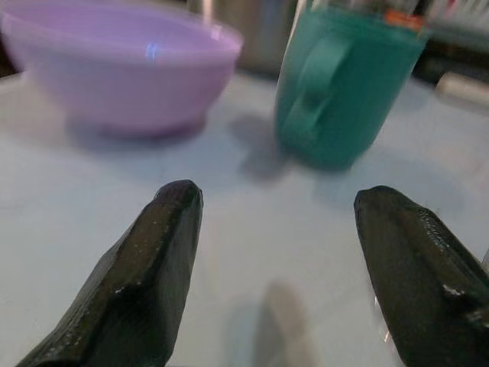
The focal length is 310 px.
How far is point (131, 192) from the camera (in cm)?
16.3
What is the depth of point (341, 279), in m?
0.143
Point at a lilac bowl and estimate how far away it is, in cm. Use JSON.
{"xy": [115, 69], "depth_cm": 14.7}
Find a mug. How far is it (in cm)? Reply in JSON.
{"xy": [336, 92], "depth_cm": 16.6}
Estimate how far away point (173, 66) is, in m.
0.153
